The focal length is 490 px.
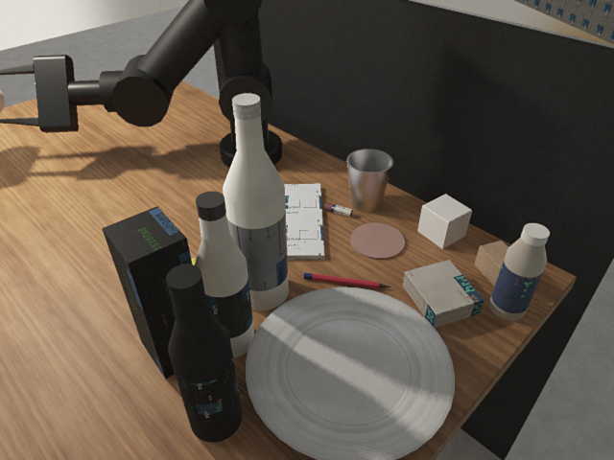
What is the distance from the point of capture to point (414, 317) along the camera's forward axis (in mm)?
664

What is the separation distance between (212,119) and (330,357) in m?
0.715

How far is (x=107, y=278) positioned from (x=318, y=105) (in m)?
0.793

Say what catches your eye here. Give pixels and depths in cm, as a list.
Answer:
- cup (366,182): 81.6 cm
- bottle (520,273): 62.4 cm

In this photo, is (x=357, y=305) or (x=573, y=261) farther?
(x=573, y=261)

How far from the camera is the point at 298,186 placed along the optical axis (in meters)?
0.915

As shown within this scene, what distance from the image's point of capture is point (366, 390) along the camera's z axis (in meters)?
0.590

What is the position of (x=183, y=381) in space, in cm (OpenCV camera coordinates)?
(-12.0, 14.8, 47.6)

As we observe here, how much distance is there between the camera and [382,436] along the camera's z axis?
0.538 metres

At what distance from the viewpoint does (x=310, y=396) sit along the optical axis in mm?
584

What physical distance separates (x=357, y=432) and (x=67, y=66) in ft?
2.610

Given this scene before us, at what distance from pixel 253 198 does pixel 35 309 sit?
0.377 meters

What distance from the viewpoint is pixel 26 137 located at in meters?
1.081

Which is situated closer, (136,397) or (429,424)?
(429,424)

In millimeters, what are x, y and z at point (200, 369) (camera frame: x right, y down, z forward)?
(-100, 130, 458)

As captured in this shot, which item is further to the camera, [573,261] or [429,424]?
[573,261]

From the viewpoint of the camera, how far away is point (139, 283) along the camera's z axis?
503 mm

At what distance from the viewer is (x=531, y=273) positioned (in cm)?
62.0
